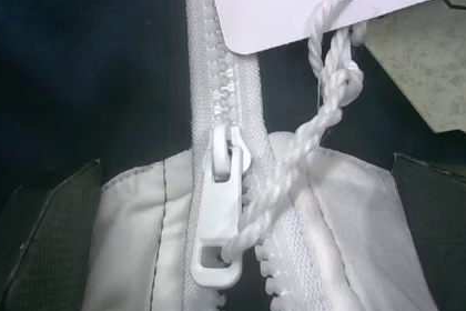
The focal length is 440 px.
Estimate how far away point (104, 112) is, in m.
0.100
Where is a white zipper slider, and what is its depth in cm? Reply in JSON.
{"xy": [228, 157], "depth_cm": 9.1}
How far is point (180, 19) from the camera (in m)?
0.106
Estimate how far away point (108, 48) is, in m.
0.101
